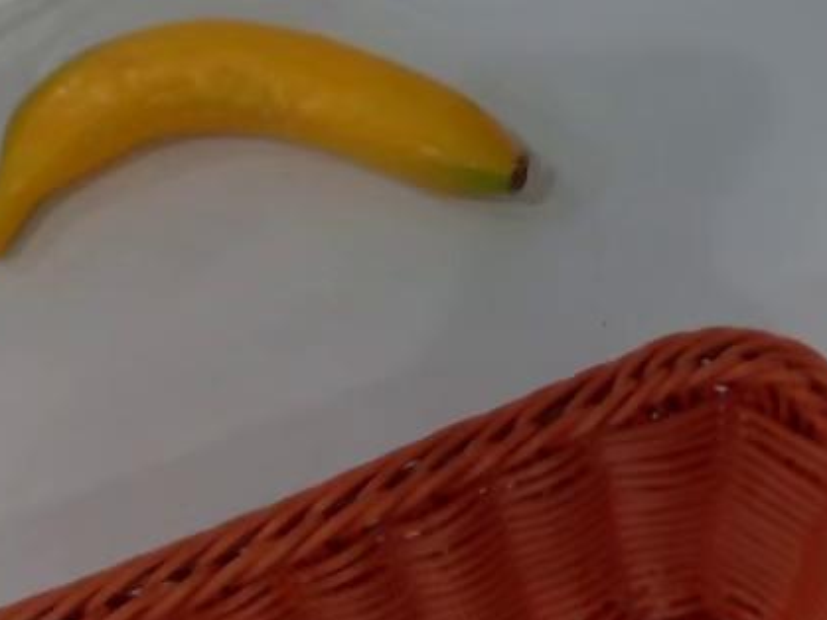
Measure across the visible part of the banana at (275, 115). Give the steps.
Physical size ~ 14.8 cm
Edge pixels: (2, 150), (456, 92)
Size in pixels = sqrt((456 - 2)**2 + (150 - 92)**2) = 458 px
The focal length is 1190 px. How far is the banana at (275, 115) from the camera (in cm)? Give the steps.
Depth = focal length * physical size / size in pixels = 1190 * 14.8 / 458 = 38.5 cm
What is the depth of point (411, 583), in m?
0.273
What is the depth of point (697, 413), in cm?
26.8
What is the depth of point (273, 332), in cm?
37.9
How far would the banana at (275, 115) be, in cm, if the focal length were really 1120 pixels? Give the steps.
Depth = focal length * physical size / size in pixels = 1120 * 14.8 / 458 = 36.2 cm
